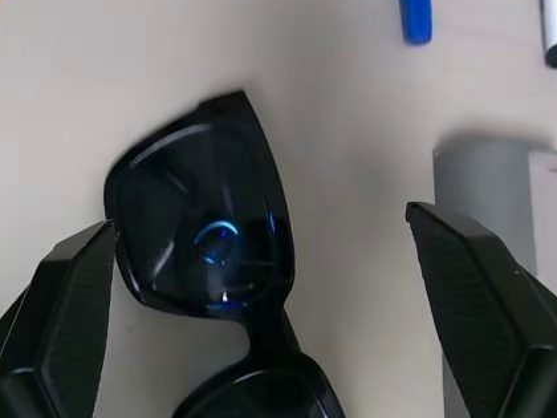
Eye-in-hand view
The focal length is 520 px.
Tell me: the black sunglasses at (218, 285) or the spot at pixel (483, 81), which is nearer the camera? The black sunglasses at (218, 285) is nearer the lens.
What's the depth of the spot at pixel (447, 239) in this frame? Its depth is about 11.1cm.
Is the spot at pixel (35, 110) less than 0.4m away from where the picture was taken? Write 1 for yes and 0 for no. 1
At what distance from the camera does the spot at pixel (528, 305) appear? The depth is 8.9cm.
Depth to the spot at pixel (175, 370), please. About 16.5cm from the camera.
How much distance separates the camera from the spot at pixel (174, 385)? Approximately 16.4cm.
